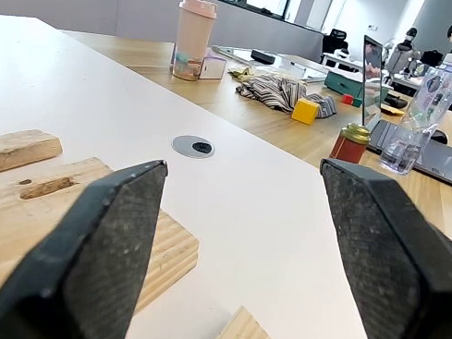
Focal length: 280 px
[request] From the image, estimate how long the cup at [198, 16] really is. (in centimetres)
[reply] 18.4 centimetres
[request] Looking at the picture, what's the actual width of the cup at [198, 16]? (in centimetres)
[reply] 7.1 centimetres
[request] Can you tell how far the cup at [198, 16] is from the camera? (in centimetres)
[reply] 63.4 centimetres
